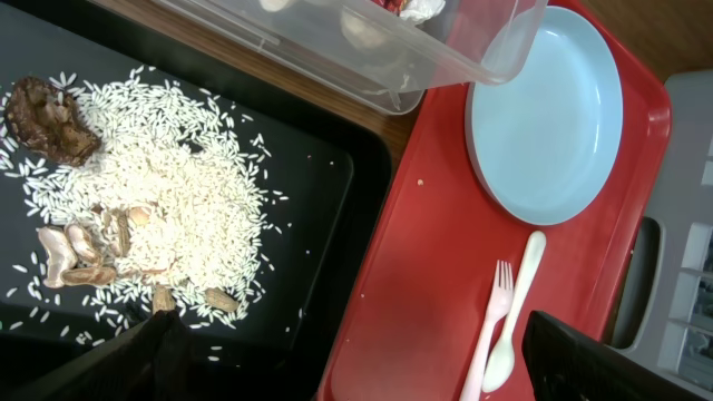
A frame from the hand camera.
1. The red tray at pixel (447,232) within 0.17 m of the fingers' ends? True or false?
False.
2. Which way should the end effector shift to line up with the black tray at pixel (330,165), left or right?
left
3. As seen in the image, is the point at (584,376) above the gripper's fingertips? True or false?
False.
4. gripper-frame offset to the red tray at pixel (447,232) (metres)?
right 0.075; down 0.083; forward 0.189
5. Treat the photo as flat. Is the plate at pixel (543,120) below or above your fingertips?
Above.
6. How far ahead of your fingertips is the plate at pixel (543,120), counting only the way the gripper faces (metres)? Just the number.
0.260
